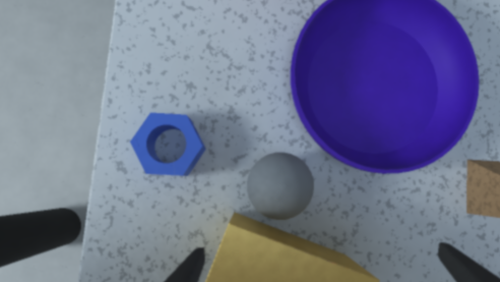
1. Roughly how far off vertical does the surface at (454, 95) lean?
34°
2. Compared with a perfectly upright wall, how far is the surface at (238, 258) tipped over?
90°
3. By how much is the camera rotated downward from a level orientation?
83°
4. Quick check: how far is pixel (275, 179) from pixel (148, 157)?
8.2 centimetres
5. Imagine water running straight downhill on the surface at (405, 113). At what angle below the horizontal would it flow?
0°
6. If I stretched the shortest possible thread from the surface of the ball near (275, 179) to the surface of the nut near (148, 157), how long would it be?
3.4 centimetres
